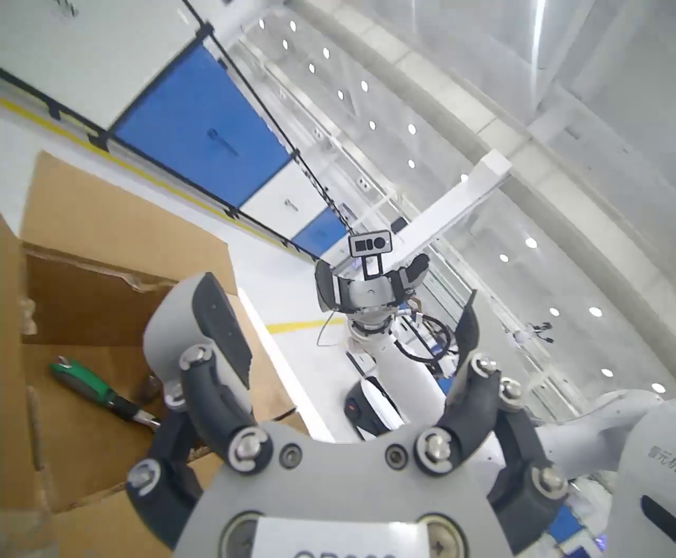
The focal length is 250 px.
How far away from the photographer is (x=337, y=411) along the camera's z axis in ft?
7.450

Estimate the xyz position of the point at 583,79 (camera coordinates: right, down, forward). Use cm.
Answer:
(379.9, -318.4, 354.5)

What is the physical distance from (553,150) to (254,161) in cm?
550.4

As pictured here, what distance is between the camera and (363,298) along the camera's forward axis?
0.321m

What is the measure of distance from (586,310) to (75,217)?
7.800 m

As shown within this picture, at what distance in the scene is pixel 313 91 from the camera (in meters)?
6.906

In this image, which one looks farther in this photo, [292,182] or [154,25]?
[292,182]

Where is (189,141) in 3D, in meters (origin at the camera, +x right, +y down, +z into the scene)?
(-1.330, -1.178, 2.087)

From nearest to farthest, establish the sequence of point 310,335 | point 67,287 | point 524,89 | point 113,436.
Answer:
point 67,287
point 113,436
point 310,335
point 524,89

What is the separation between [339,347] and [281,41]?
8.571 m

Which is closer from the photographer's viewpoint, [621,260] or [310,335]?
[310,335]

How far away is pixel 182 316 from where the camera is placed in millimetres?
82

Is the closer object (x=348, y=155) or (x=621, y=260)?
(x=621, y=260)

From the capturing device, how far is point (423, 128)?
6121 mm

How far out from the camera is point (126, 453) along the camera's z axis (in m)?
0.301

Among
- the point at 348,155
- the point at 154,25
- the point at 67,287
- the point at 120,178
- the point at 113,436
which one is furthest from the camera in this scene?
the point at 348,155

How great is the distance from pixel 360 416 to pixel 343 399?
14.71 inches

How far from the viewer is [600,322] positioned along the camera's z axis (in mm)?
5269

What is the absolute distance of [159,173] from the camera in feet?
7.030

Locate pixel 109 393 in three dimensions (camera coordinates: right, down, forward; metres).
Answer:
(-0.308, 0.149, 0.309)

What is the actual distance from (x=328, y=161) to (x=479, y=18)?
13.927ft

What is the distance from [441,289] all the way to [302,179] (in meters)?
5.368

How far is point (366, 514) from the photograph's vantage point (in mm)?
50
